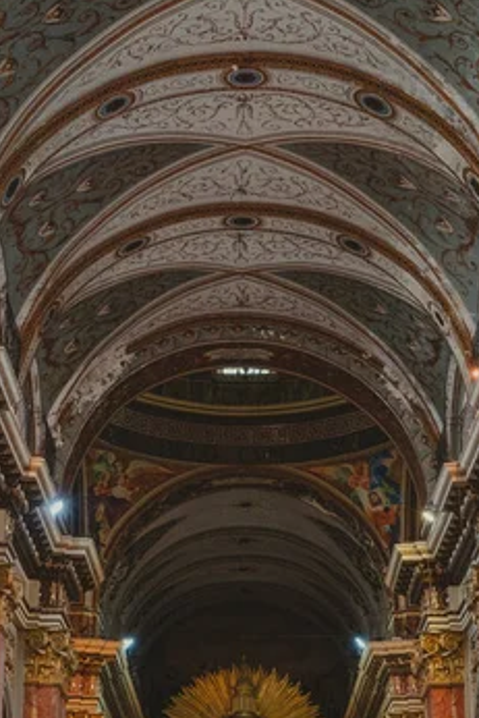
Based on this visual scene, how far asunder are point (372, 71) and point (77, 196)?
13.2ft

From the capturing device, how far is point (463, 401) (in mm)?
21031

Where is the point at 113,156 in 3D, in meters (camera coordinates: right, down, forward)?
(-1.41, -2.24, 18.16)

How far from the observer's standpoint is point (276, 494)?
105 ft

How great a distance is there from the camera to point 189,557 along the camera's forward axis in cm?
3567

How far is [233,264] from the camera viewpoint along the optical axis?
2145 centimetres

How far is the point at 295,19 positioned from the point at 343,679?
89.5ft

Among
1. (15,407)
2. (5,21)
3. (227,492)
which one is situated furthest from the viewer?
(227,492)

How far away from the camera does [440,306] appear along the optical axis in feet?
64.0

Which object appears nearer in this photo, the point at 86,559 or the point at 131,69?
the point at 131,69

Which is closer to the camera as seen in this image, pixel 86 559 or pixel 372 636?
pixel 86 559

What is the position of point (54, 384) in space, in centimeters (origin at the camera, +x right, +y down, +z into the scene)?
(-252, 35, 2224)

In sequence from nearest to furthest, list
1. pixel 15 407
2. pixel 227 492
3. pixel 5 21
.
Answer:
pixel 5 21 → pixel 15 407 → pixel 227 492

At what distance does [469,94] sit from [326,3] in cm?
162

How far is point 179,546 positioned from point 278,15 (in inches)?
788

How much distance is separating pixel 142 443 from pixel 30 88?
14301mm

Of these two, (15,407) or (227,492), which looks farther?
(227,492)

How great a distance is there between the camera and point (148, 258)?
2083cm

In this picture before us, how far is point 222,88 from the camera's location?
17315 mm

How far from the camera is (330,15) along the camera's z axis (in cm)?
1560

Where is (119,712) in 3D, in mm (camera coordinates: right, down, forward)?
(-2405, 7067, 32338)

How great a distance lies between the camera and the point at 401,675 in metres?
26.1

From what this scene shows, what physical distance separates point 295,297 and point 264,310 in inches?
26.7
